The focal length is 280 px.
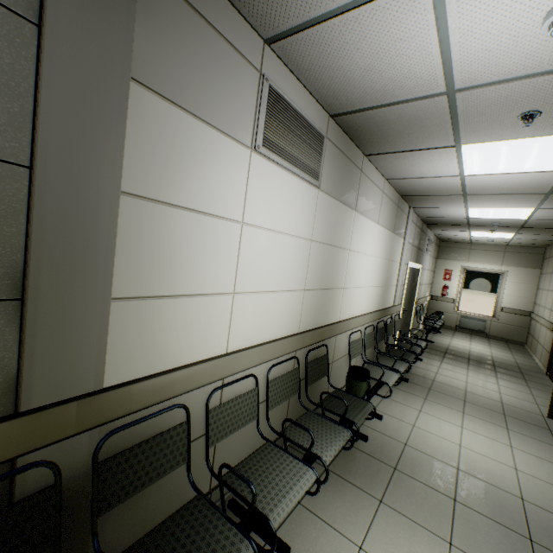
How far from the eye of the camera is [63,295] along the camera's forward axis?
1.12m

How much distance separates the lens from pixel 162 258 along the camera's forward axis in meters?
1.48

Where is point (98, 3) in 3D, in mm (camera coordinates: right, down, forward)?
(-687, -1059, 1070)

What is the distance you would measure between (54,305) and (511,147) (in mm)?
3891

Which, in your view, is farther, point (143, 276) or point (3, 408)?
point (143, 276)

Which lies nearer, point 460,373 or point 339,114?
point 339,114

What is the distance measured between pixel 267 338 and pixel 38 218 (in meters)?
1.75

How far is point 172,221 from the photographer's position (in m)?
1.50

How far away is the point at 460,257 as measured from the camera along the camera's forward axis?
1035 centimetres

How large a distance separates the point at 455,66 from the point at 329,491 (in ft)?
10.9

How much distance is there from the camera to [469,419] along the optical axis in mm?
3875

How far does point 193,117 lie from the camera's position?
1506 mm

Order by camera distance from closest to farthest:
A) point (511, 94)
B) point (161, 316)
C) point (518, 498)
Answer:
point (161, 316), point (511, 94), point (518, 498)

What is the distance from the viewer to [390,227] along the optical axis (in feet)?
16.1

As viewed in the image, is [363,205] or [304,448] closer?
[304,448]

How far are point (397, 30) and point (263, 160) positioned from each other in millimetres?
1058

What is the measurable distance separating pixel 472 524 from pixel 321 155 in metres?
3.35

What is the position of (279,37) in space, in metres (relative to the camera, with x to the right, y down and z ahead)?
(0.02, -1.54, 1.78)

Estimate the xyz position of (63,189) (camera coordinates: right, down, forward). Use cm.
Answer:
(-82, -34, 107)

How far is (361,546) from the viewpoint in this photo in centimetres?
192

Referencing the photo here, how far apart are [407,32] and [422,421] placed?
4093 mm

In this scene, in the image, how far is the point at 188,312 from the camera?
1675mm

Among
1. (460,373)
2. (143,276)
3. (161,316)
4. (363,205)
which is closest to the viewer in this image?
(143,276)
